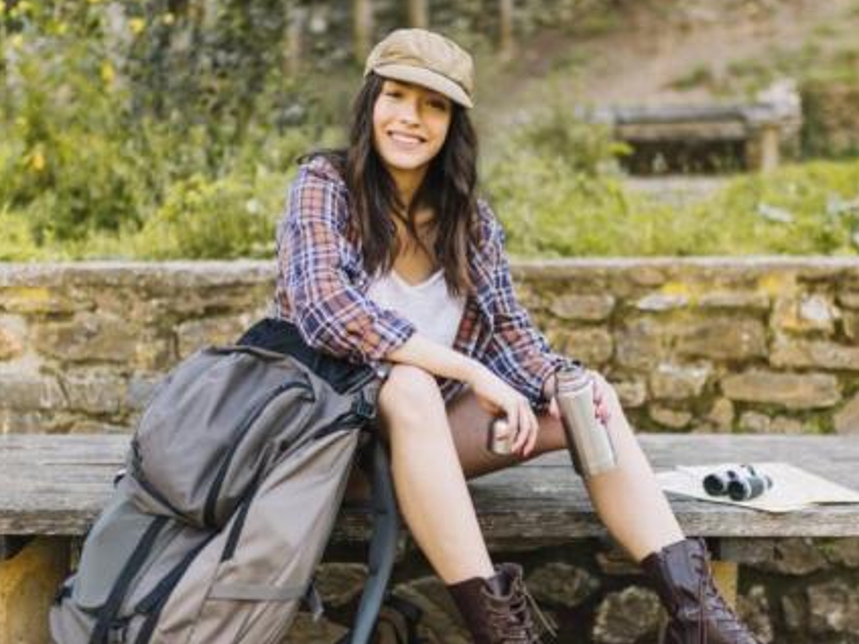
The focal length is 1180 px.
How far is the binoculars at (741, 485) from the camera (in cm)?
271.5
